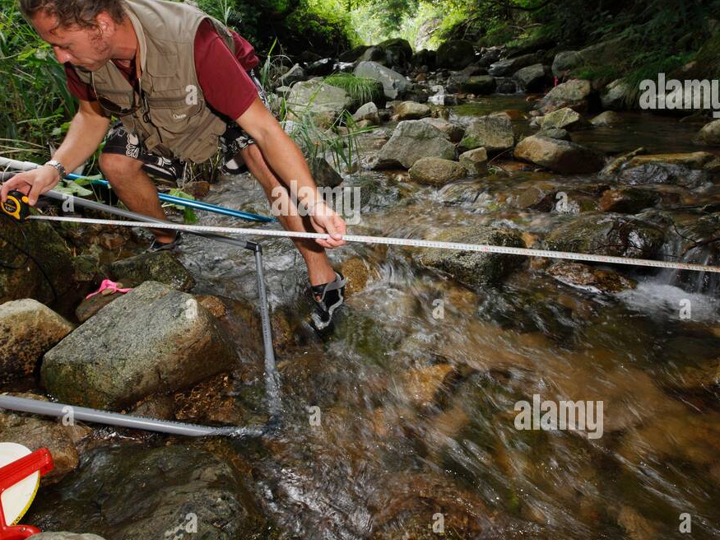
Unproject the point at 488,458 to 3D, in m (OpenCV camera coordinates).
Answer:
(0.60, 0.89, 2.32)

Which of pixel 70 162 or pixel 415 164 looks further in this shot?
pixel 415 164

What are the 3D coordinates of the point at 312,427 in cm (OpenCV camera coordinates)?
(-25, 78, 234)

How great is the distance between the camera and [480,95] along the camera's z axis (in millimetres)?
11917

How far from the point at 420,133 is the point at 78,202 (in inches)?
178

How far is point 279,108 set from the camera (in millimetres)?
4874

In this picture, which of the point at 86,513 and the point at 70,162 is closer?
the point at 86,513

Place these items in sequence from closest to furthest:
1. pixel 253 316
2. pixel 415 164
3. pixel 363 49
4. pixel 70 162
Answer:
pixel 70 162, pixel 253 316, pixel 415 164, pixel 363 49

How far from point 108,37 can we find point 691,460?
3.31 m

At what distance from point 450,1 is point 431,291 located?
641 inches

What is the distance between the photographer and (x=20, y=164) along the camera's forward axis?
8.38ft

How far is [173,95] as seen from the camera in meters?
2.25

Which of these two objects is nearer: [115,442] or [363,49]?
[115,442]

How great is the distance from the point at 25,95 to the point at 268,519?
3.82 m

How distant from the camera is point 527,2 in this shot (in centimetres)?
1677

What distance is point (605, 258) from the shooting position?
2.17m

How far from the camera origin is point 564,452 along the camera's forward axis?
235 centimetres

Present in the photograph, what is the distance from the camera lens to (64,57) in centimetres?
194

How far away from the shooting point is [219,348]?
7.96 ft

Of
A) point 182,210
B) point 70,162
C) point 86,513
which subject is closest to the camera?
point 86,513

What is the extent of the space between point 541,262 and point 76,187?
3.52 metres

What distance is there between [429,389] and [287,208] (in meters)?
1.31

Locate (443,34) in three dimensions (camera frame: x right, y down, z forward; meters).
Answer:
(3.97, -11.52, 22.15)
